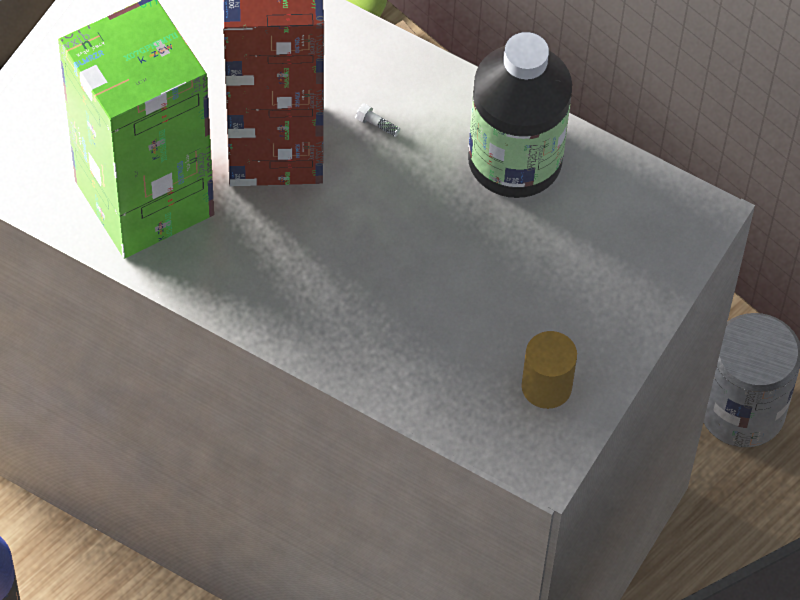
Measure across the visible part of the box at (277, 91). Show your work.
Real size ≈ 6.6 cm
Opposite edges: (226, 93), (323, 90)
Apparent size = √((323 - 226)² + (93 - 90)²) = 97 px
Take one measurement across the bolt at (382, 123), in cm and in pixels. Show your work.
Real size ≈ 3.4 cm
Opposite edges: (358, 109), (398, 133)
Apparent size = √((398 - 358)² + (133 - 109)²) = 47 px
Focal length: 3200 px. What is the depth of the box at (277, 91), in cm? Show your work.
Depth = focal length · real size / apparent size = 3200 · 6.6 / 97 = 217.7 cm
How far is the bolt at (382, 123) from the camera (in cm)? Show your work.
Depth = focal length · real size / apparent size = 3200 · 3.4 / 47 = 231.5 cm
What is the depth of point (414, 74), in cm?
233.9
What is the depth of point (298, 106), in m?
2.200
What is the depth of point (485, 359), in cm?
222.5
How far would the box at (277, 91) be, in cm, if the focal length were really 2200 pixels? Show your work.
Depth = focal length · real size / apparent size = 2200 · 6.6 / 97 = 149.7 cm
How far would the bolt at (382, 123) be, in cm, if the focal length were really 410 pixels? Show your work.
Depth = focal length · real size / apparent size = 410 · 3.4 / 47 = 29.7 cm
